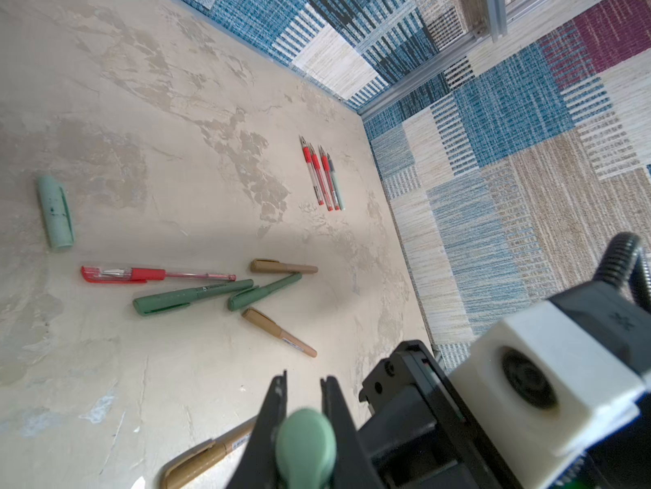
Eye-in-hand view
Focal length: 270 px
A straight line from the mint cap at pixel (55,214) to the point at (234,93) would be 312 millimeters long.
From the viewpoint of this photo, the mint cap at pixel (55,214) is 203 millimeters away.
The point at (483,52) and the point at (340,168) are 482 millimeters apart.
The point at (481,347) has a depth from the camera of 107 millimeters.
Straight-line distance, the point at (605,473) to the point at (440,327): 729 millimeters.
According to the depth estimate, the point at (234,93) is 427 millimeters from the camera.
